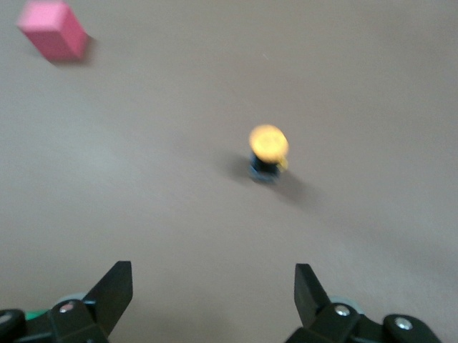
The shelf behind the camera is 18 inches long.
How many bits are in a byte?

Eight bits

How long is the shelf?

18 inches

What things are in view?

A pink block, a small object with a round yellow top and a dark lower part, and two black gripper fingers over a grey surface.

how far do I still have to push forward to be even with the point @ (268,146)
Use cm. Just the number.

11.8

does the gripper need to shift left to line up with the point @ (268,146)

no

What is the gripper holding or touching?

Nothing

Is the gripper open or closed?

The gripper is open.

